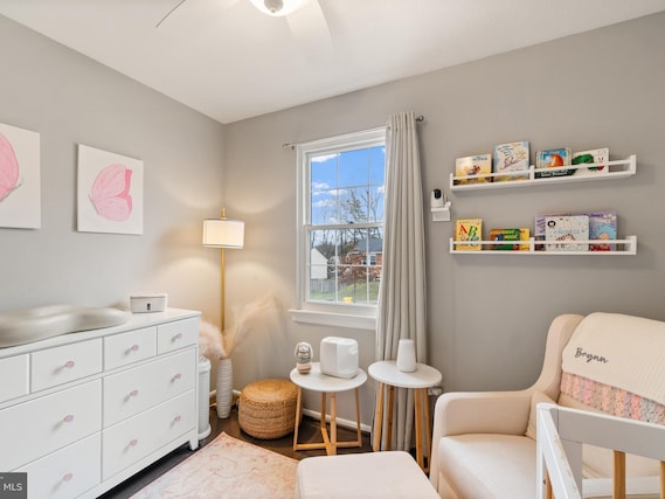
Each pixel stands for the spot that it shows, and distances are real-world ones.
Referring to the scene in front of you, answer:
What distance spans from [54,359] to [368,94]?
2.44m

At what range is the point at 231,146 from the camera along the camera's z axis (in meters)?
2.89

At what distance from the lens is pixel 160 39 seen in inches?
69.0

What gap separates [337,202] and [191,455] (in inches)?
80.3

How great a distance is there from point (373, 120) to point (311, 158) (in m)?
0.62

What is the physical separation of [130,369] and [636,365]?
7.73 ft

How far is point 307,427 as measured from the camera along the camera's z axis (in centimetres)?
236

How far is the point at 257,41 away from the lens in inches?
70.8

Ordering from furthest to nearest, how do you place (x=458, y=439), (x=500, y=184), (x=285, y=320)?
(x=285, y=320) > (x=500, y=184) > (x=458, y=439)

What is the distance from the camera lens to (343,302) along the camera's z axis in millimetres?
2480

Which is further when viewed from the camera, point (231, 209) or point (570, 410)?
point (231, 209)

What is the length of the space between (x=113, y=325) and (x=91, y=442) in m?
0.56

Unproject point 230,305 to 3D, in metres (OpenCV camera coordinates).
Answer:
(-0.95, 0.52, 2.85)

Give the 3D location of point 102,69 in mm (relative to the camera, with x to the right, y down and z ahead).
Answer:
(-1510, -1178, 1965)

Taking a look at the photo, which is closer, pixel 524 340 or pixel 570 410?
pixel 570 410

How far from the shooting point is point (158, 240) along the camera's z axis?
7.65ft

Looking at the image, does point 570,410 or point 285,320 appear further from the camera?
point 285,320

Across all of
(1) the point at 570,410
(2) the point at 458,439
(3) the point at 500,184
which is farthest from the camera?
(3) the point at 500,184

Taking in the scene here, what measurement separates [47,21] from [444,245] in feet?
8.54

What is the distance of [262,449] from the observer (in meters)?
2.05

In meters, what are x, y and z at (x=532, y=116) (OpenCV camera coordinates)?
(1.16, -0.78, 1.86)

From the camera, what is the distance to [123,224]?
208 cm

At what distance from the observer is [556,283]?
71.1 inches
